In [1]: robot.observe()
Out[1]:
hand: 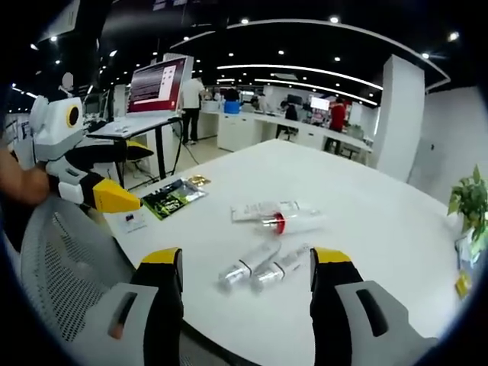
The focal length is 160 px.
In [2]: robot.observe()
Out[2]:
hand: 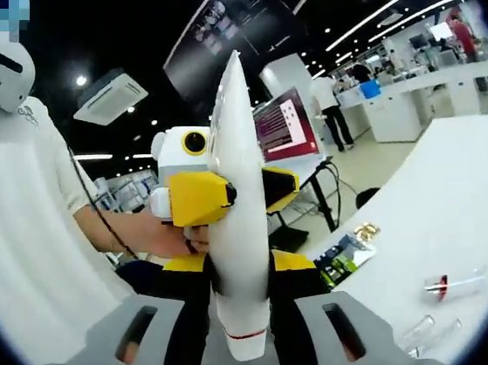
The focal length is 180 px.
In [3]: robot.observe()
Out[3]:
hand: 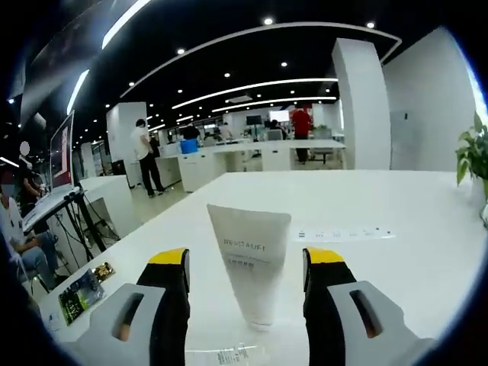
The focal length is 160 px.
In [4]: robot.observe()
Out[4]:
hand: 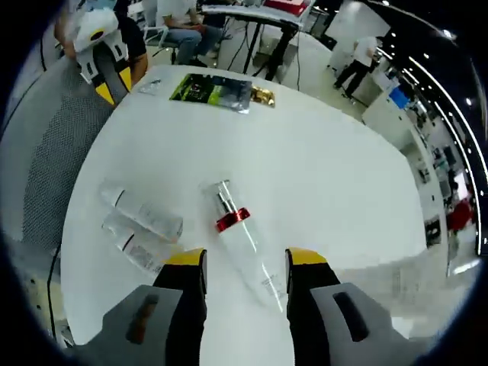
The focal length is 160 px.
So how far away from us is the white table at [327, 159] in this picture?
roughly 300 mm
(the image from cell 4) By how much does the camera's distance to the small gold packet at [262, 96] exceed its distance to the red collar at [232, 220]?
roughly 168 mm
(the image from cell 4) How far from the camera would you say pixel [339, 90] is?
roughly 2441 mm
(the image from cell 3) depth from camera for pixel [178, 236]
roughly 383 mm
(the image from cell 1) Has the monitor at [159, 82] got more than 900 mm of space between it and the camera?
no
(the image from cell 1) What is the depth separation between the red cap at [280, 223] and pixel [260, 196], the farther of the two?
roughly 140 mm
